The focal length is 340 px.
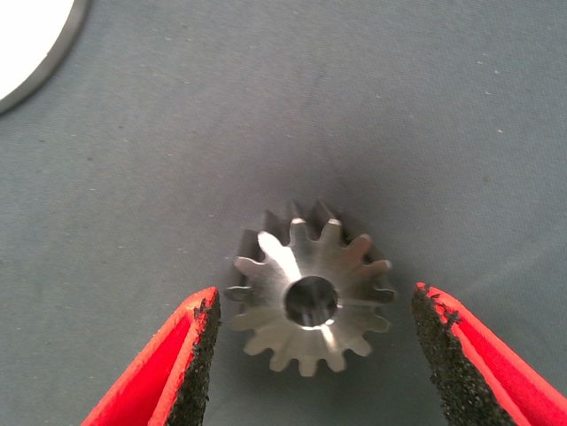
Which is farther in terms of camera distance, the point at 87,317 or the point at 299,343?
the point at 87,317

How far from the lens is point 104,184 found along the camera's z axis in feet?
0.398

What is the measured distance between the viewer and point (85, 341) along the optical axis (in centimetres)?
13.3

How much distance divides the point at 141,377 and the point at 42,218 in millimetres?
92

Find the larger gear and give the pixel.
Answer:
[310, 297]

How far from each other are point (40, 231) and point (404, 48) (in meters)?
0.145

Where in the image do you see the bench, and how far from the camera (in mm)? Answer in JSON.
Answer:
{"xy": [354, 106], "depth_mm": 117}

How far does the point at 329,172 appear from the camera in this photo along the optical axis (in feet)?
0.398

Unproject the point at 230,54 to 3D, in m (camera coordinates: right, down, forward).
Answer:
(-0.020, -0.052, 0.114)

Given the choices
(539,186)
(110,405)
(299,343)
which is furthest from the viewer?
(539,186)

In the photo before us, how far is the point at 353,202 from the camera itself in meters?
0.123

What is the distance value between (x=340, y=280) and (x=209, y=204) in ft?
0.185

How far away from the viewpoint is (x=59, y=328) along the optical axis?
132 millimetres

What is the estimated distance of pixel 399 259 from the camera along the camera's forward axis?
127mm

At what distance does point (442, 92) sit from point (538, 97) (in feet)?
0.112

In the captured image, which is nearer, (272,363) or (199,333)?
(199,333)

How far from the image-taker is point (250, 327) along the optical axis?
100 mm

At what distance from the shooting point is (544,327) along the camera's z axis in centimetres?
13.4

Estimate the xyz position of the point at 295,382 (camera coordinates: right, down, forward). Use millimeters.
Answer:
(3, 73, 141)
